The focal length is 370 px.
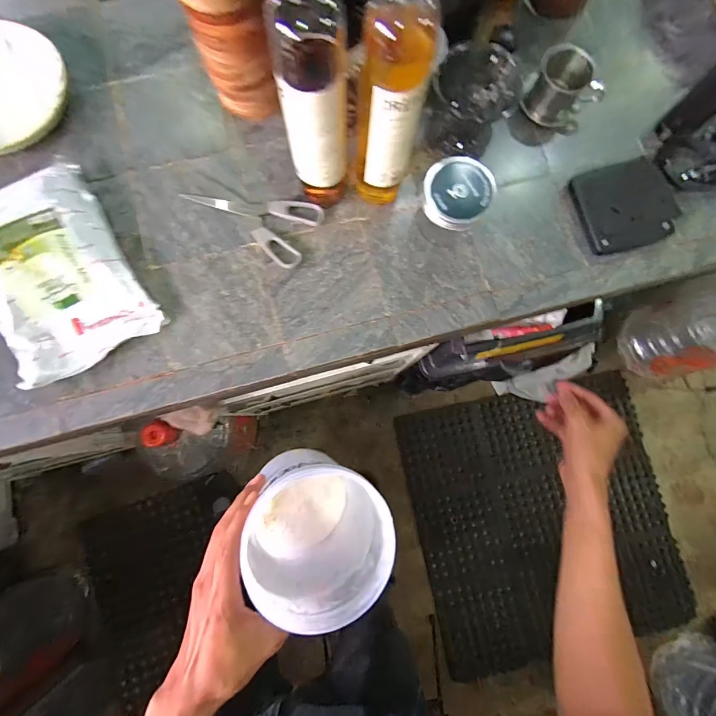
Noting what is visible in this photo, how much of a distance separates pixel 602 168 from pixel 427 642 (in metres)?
1.47

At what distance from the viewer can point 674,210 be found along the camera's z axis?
1.718 ft

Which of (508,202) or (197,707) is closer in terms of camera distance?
(197,707)

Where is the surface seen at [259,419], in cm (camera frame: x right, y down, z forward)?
(-39.2, 24.7, 146.2)

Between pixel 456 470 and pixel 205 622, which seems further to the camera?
pixel 456 470

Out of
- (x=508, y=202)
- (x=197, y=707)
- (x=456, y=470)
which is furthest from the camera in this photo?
(x=456, y=470)

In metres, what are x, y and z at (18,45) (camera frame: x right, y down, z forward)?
(-0.504, -0.464, 0.542)

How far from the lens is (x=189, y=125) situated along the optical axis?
0.56m

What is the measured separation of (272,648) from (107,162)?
2.126 feet

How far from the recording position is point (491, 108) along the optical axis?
1.664 feet

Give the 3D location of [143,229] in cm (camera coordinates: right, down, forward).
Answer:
(-30.3, -18.0, 51.5)

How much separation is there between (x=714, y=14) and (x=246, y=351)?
0.90m

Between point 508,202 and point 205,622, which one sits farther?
point 508,202

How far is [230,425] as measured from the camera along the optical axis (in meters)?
1.07

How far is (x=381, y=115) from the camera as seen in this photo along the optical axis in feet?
1.21

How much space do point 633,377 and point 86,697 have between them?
2272 millimetres

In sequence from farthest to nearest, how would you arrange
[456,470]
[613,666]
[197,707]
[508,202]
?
[456,470] → [508,202] → [613,666] → [197,707]

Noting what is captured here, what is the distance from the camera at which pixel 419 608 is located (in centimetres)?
131.5

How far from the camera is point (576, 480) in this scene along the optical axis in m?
0.46

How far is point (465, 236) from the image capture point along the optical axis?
52.1 centimetres

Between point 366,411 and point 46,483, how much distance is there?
4.043 feet

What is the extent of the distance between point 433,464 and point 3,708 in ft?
4.77

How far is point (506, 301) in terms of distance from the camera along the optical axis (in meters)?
0.51
